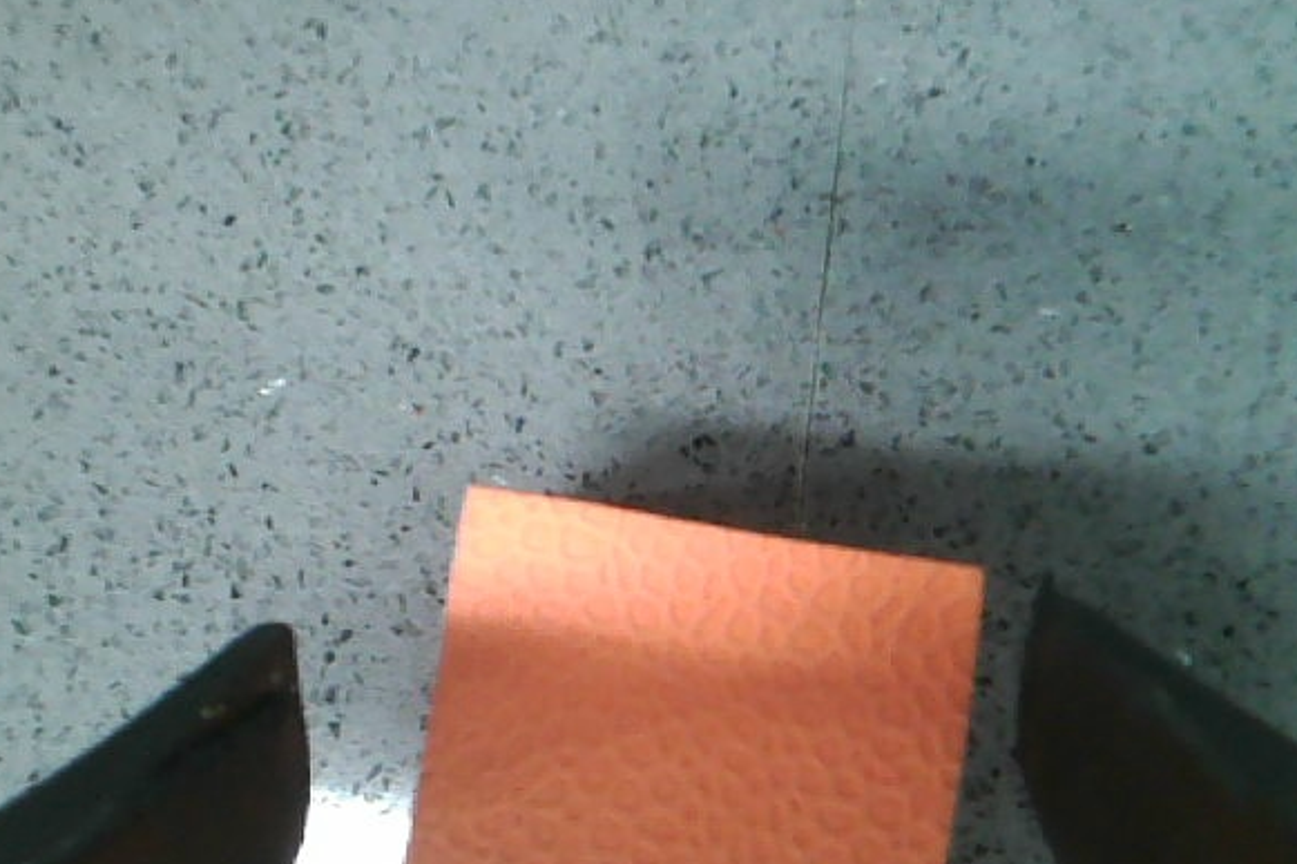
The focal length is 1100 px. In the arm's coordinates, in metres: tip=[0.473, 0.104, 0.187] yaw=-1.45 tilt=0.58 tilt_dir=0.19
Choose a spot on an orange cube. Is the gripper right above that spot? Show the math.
Orange cube: pixel (695, 737)
Where the gripper would land: (673, 688)
Error right in the image ≈ 0.002 m
Error up in the image ≈ -0.005 m
Image right, in the arm's axes = (cos(yaw), sin(yaw)) = (cos(-1.45), sin(-1.45)) = (0.121, -0.993)
Image up, in the arm's axes = (-sin(yaw), cos(yaw)) = (0.993, 0.121)
Move = error right · image right + error up · image up = 0.002 · (0.121, -0.993) + (-0.005) · (0.993, 0.121) = (-0.005, -0.003) m
Goal = tip + move = (0.473, 0.104) + (-0.005, -0.003) = (0.468, 0.101) m
Distance to move = √((-0.005)² + (-0.003)²) = 0.006 m
Lined up (within 0.02 m)? 0.006 < 0.02, so yes
